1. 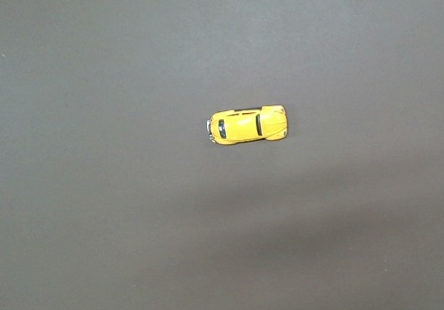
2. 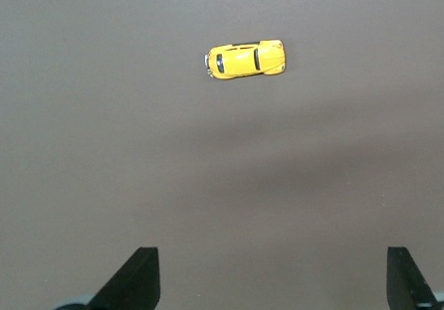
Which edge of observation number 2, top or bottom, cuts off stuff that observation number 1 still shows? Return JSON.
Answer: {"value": "top"}
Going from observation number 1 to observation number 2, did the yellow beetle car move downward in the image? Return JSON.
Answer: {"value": "no"}
